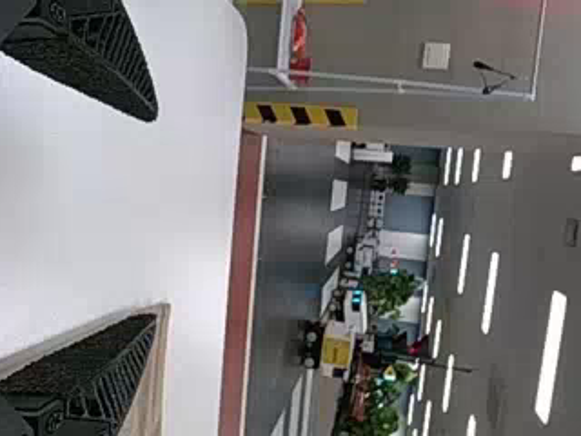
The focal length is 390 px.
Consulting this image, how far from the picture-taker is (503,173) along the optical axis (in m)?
6.05

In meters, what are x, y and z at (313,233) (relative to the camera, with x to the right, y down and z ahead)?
(0.327, 0.215, 5.504)

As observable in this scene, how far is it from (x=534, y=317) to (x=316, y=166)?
3.17 meters

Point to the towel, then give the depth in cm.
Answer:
(153, 386), 41.4 cm

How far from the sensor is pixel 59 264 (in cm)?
29.4

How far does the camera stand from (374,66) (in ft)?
6.50

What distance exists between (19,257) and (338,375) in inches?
226.51

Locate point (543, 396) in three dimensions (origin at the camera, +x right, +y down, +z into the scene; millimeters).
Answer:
(2470, 1746, 3668)

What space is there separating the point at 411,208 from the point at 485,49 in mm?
12654

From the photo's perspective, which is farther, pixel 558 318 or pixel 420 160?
pixel 420 160

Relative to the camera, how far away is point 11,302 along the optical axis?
26.2 centimetres

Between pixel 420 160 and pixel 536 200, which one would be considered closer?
pixel 536 200

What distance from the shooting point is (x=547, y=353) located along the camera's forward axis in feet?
12.05

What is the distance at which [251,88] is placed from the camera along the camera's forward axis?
2115 mm

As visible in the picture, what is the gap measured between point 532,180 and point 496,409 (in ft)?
10.05

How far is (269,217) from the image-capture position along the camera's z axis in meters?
3.52

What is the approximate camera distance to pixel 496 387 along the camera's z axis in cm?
519.8

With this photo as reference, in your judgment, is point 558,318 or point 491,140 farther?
point 558,318
